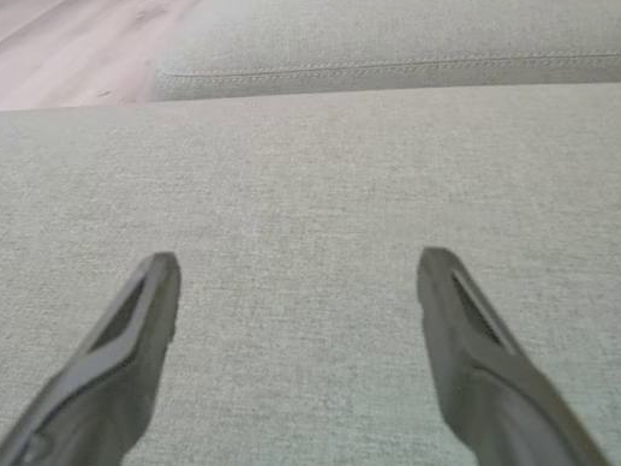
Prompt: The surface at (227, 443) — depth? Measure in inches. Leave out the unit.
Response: 6.8

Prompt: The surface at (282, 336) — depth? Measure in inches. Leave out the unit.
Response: 7.9

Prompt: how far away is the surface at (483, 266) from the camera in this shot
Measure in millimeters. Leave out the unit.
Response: 221

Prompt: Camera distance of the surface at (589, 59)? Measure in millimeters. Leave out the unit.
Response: 513

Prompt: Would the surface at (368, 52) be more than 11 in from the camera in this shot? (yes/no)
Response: Yes

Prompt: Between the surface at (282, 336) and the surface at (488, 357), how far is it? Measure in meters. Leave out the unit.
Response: 0.127

